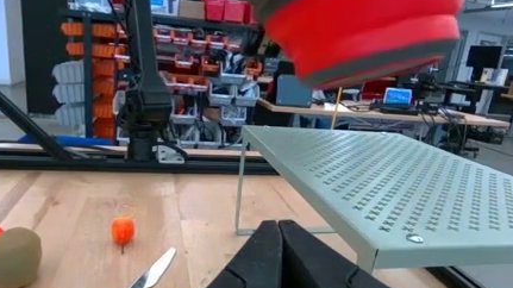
[INFO] the olive-brown oval fruit at pixel (13, 257) left or right of hand: left
[INFO] forward distance from the gripper tips along the approach axis to the olive-brown oval fruit at pixel (13, 257) (centimetres): 21.4
